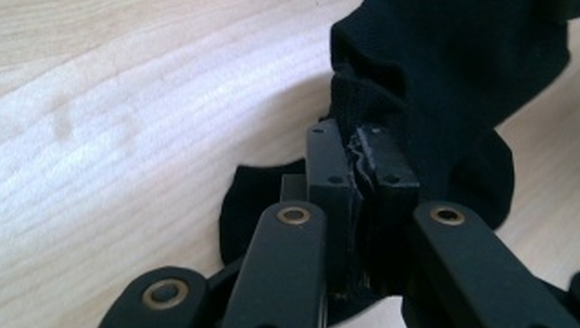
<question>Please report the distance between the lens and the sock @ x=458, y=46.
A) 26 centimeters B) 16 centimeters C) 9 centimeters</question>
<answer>B</answer>
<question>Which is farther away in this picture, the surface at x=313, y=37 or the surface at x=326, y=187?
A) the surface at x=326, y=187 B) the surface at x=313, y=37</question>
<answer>B</answer>
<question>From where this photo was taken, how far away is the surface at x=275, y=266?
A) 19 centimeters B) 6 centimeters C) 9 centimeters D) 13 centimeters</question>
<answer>B</answer>
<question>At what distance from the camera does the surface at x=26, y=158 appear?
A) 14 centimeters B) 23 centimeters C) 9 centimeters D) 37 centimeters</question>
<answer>A</answer>
